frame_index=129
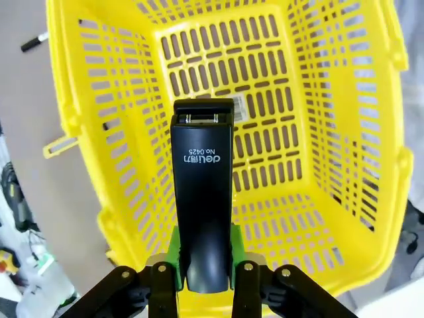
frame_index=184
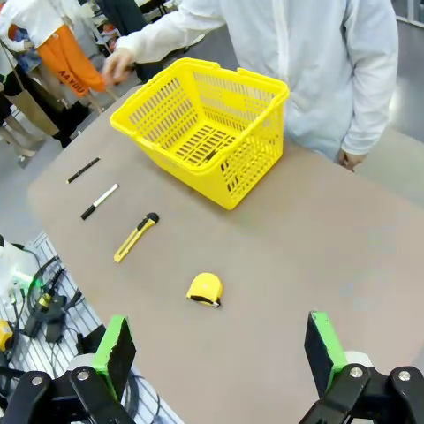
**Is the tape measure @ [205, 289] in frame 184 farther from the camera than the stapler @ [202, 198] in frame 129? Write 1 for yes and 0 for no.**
1

